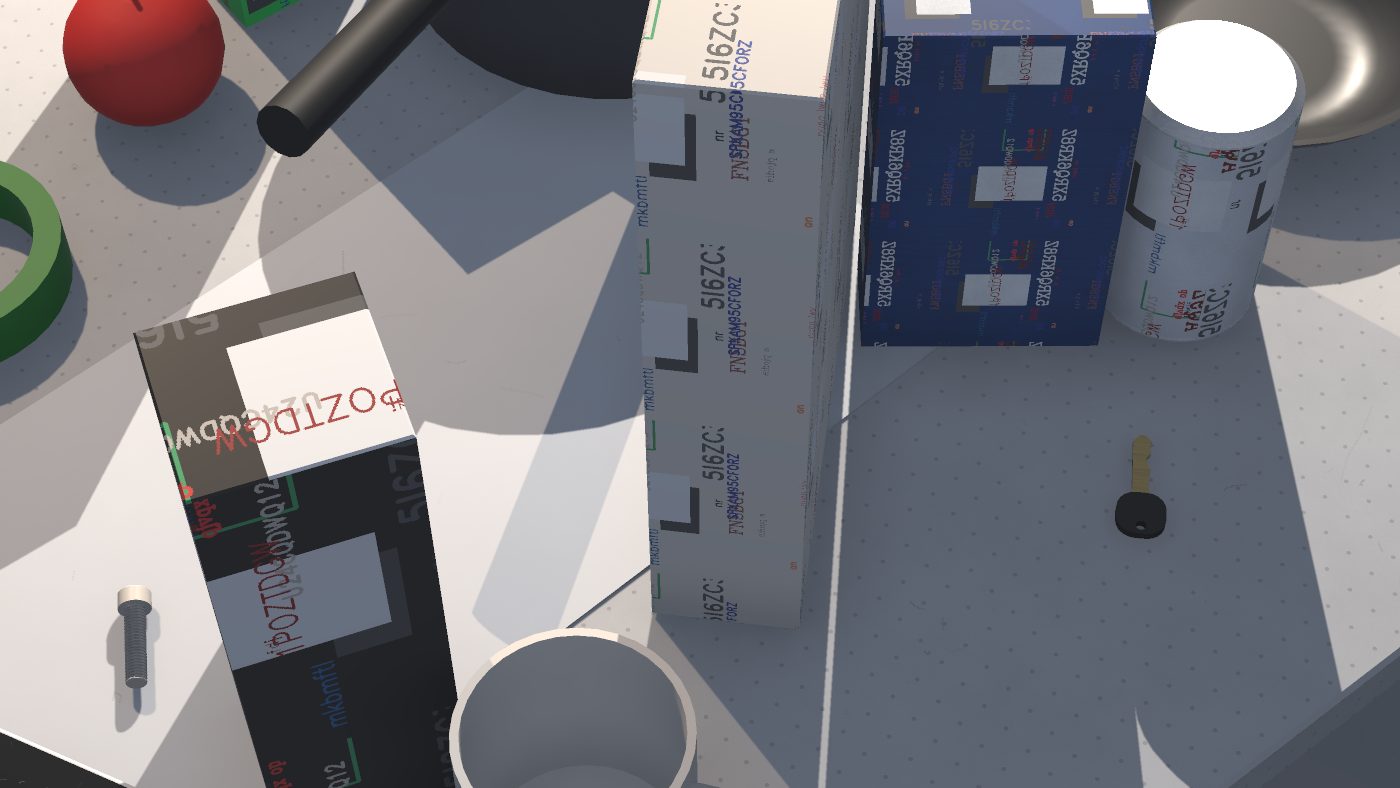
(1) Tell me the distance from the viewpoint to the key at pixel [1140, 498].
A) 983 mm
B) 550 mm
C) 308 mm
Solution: A)
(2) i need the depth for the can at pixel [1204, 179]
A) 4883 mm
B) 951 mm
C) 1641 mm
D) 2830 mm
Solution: B)
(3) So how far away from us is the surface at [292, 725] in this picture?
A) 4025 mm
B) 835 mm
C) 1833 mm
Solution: B)
